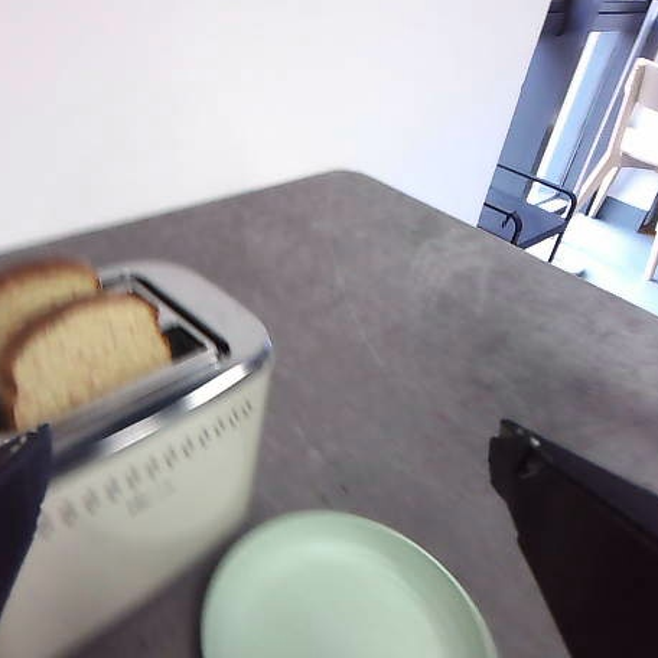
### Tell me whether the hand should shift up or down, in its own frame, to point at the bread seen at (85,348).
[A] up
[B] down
[B]

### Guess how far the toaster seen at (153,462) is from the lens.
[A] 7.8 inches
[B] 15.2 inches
[B]

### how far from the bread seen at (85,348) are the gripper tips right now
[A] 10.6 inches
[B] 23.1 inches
[A]

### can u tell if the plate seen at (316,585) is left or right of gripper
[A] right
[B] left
[A]

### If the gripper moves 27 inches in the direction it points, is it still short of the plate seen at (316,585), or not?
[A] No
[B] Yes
[A]

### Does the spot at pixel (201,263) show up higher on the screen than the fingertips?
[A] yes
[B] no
[A]

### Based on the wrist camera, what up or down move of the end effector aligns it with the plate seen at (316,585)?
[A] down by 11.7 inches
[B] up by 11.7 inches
[A]

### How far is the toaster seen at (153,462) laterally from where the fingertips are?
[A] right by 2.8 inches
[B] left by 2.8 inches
[B]

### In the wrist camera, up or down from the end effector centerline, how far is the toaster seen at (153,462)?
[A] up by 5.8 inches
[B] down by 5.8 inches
[B]

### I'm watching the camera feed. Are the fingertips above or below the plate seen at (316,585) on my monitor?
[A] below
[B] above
[B]

